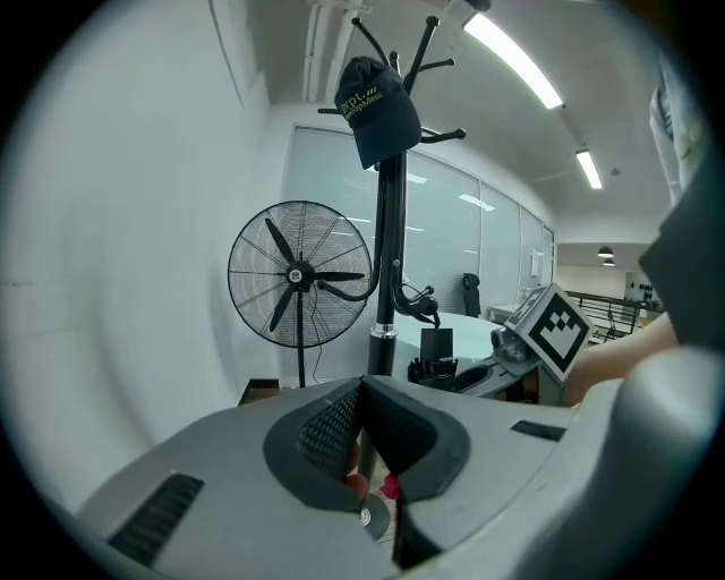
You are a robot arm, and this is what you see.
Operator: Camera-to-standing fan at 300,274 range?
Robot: 0.816 m
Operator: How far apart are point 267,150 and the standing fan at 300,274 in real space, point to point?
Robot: 1.286 m
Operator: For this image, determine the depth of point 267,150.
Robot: 1.122 m
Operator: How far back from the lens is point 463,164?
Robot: 1.716 m
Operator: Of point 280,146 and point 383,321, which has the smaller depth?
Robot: Point 383,321
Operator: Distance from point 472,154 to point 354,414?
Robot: 2.981 m
